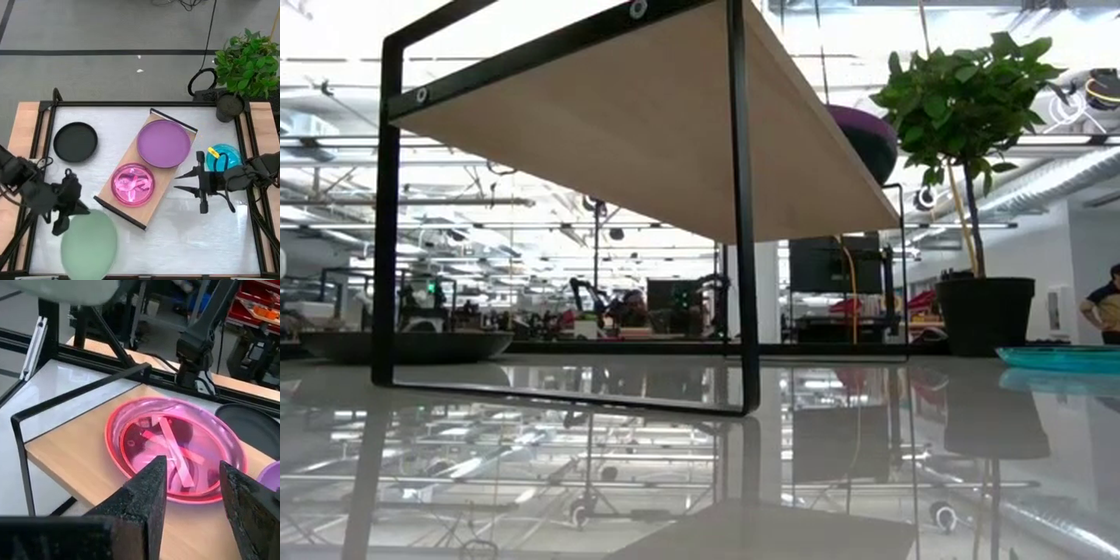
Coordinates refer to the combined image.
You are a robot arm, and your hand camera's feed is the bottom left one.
how far is the hand from the pink plate @ (176, 451) at the finger tips
[A] 31.2 centimeters [B] 16.1 centimeters

[B] 16.1 centimeters

